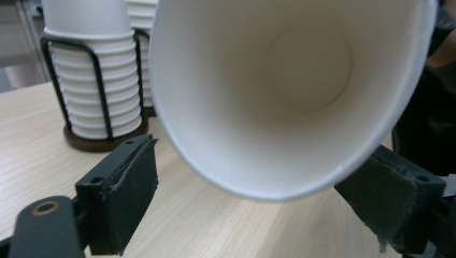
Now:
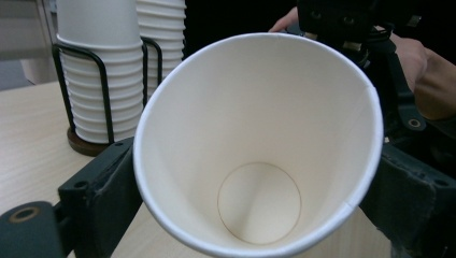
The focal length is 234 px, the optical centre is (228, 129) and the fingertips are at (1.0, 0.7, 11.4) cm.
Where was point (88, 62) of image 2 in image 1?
[80, 54]
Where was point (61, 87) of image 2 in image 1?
[54, 85]
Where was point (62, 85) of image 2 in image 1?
[55, 82]
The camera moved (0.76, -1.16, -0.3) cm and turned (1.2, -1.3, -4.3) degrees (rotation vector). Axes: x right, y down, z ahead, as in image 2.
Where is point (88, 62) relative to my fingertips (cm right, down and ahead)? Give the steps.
Same point in image 1: (80, 54)
Lens distortion: small, but the parallax is too slight for a reliable depth
Depth by eye ≈ 23.7 cm
Right of the camera = (x − centre x) × depth ÷ focal length = (88 − 228) × 23.7 ÷ 234 = -14.2 cm
Down from the camera = (y − centre y) × depth ÷ focal length = (62 − 129) × 23.7 ÷ 234 = -6.8 cm
Offset = (right, down, depth) − fingertips = (-14.2, -6.8, 23.7) − (1.0, 0.7, 11.4) = (-15.2, -7.5, 12.3) cm
Between the fingers? no
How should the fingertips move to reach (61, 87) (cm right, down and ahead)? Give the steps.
Same point in image 1: (54, 85)
Lens distortion: small
With the camera's turn undone = (54, 85) rotated by (-1.2, 1.3, 4.3) degrees = (66, 78)
Shift in y = 78 − 87 = -9 px, too small to triangulate
Depth by eye ≈ 26.4 cm
Right of the camera ≈ -19.0 cm
Down from the camera ≈ -4.8 cm
Offset = (right, down, depth) − fingertips = (-19.0, -4.8, 26.4) − (1.0, 0.7, 11.4) = (-20.0, -5.5, 15.0) cm
Between the fingers? no
